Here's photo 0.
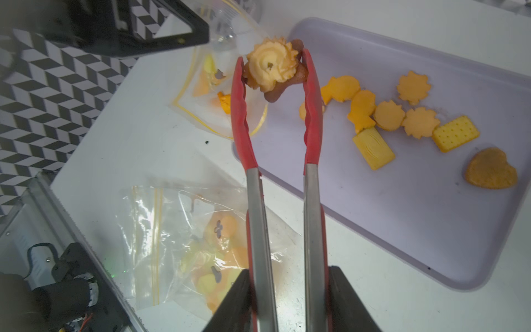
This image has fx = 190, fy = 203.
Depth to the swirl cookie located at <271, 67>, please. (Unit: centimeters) 12.4
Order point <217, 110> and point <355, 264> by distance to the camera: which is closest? point <355, 264>
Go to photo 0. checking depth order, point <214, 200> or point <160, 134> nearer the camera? point <214, 200>
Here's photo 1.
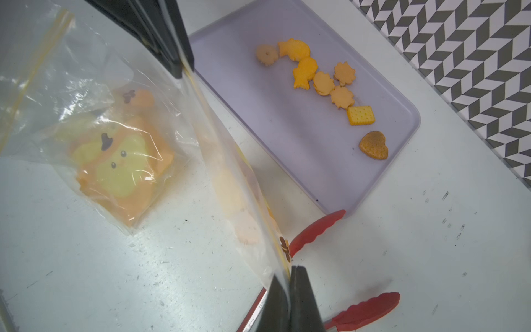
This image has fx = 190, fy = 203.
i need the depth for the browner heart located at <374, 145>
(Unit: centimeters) 31.6
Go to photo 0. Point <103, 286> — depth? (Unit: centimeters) 32.6
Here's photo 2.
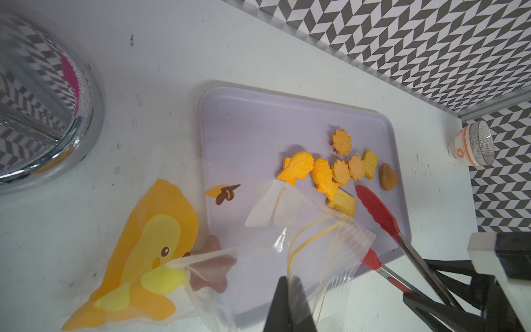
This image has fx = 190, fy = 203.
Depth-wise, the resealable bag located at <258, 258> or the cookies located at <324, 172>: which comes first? resealable bag
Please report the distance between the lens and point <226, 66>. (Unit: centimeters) 25.7
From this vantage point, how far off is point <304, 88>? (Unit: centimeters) 31.8
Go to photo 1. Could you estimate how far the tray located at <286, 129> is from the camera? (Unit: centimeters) 30.9
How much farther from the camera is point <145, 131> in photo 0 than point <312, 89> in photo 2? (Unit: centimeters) 5.3
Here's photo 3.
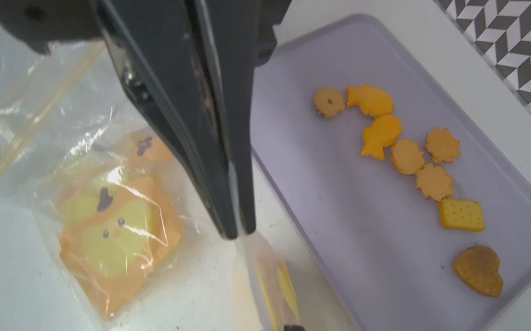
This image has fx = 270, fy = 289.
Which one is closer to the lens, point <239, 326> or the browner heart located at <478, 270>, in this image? point <239, 326>
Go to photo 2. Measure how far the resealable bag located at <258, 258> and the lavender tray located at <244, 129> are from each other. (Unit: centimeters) 15.9
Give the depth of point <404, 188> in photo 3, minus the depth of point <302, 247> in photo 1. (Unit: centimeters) 6.6
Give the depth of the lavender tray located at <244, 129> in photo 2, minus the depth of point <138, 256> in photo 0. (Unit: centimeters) -7.1
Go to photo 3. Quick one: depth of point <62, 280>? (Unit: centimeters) 24.0
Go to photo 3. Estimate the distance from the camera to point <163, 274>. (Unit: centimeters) 25.2
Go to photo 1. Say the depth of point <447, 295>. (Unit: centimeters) 27.5
